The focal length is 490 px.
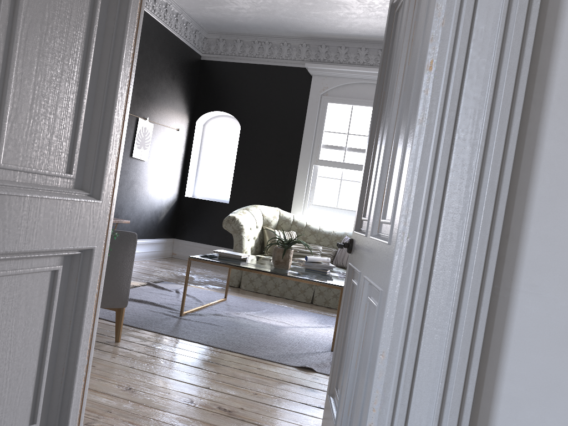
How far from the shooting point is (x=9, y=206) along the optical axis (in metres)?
1.35

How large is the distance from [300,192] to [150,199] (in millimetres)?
2366

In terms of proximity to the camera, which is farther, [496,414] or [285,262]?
[285,262]

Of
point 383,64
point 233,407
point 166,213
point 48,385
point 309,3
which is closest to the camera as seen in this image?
point 48,385

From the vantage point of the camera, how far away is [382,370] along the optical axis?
0.86 meters

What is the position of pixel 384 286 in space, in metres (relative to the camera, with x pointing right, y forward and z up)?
(0.33, 1.63, -0.21)

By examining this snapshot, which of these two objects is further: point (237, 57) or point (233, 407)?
point (237, 57)

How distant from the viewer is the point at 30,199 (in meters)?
1.42

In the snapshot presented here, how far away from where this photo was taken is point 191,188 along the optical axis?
28.7ft

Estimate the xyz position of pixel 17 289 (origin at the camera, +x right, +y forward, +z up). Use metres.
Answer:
(-0.81, 1.49, -0.20)

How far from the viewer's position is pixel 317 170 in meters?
7.88

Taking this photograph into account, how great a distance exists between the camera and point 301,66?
804 centimetres

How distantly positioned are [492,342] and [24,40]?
139cm

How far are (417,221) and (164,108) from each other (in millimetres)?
7320

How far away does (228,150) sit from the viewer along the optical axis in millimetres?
8717

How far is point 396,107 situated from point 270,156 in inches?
245

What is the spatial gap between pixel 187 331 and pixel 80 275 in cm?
244

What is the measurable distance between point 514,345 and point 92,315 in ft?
4.79

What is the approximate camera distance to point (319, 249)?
6.87 metres

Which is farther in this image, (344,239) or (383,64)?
(344,239)

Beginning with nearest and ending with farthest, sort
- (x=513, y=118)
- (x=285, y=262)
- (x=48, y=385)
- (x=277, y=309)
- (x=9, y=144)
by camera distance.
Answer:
(x=513, y=118) → (x=9, y=144) → (x=48, y=385) → (x=285, y=262) → (x=277, y=309)

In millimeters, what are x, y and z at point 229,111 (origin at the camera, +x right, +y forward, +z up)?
(-919, 8357, 1887)

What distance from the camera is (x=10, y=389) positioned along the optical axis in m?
1.52
